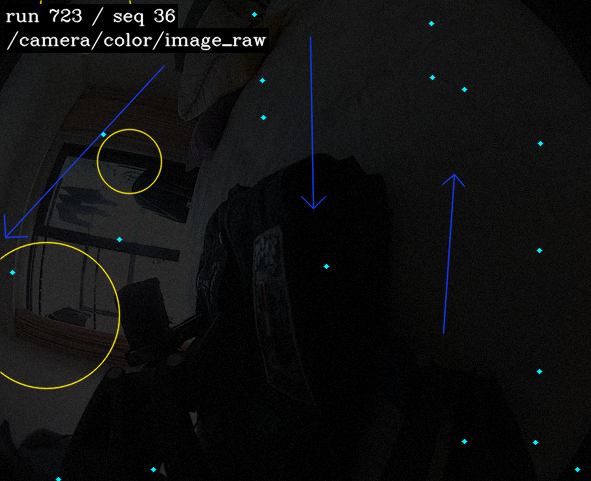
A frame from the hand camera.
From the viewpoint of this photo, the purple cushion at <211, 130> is 86 cm away.
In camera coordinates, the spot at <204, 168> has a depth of 115 cm.
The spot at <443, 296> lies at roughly 8 cm from the camera.
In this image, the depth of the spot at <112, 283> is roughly 270 cm.
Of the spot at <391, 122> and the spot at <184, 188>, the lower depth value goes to the spot at <391, 122>.
